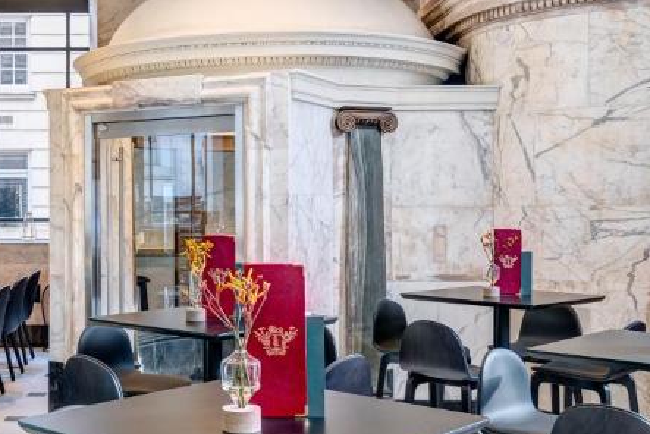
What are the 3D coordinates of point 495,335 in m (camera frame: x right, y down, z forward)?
(0.92, 0.65, 5.08)

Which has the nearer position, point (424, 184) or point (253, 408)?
point (253, 408)

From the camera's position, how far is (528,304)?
4.94 m

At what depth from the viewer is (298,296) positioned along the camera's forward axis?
255 cm

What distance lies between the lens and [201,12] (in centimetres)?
657

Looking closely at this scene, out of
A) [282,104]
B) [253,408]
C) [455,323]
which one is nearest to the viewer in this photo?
[253,408]

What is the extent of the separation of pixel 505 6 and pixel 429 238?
1.76 metres

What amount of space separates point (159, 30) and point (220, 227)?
1877 millimetres

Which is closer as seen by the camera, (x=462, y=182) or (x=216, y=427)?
(x=216, y=427)

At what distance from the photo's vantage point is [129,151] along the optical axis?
5.99 m

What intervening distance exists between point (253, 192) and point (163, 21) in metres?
1.96

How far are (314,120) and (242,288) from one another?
11.6ft

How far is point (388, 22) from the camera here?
7.00 metres

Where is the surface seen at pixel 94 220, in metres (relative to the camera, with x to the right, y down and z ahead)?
(-1.64, 0.03, 6.12)

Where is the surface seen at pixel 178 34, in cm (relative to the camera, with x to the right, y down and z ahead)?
(-110, -137, 646)

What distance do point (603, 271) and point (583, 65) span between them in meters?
1.39

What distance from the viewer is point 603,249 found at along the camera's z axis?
246 inches

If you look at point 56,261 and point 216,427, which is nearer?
point 216,427

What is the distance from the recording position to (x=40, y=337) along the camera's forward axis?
31.9ft

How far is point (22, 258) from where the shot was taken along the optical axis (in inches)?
387

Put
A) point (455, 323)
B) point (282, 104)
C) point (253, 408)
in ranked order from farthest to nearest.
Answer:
point (455, 323) → point (282, 104) → point (253, 408)

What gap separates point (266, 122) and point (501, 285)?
170cm

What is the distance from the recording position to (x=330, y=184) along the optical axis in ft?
20.0
